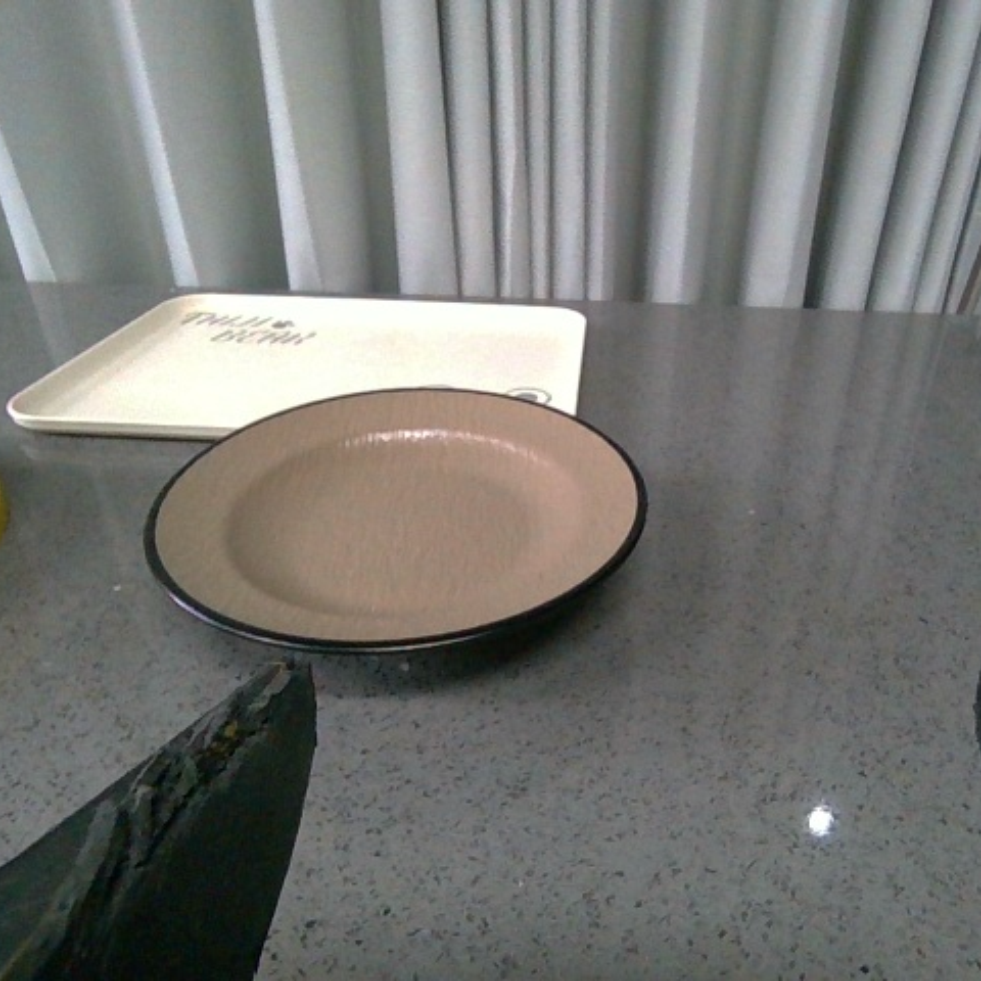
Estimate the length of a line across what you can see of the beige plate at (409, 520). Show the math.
Physical size ≈ 21.2 cm
Edge pixels: (147, 555), (642, 485)
Size in the image = √((642 − 147)² + (555 − 485)²) = 500 px
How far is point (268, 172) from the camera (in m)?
0.78
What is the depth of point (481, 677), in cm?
33.4
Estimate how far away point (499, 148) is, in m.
0.72
